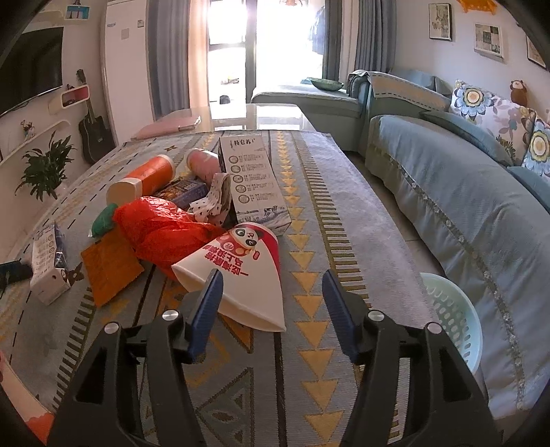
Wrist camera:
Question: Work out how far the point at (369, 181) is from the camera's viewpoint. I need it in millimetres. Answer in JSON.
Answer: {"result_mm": 1128}

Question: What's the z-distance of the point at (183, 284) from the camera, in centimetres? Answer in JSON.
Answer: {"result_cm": 12.9}

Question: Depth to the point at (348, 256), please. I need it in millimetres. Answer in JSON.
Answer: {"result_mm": 220}

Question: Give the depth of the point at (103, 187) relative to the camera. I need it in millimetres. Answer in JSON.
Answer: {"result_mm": 342}

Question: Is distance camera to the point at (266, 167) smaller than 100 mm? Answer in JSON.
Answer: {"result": false}

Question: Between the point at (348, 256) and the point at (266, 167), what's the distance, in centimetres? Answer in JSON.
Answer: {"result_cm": 13.7}

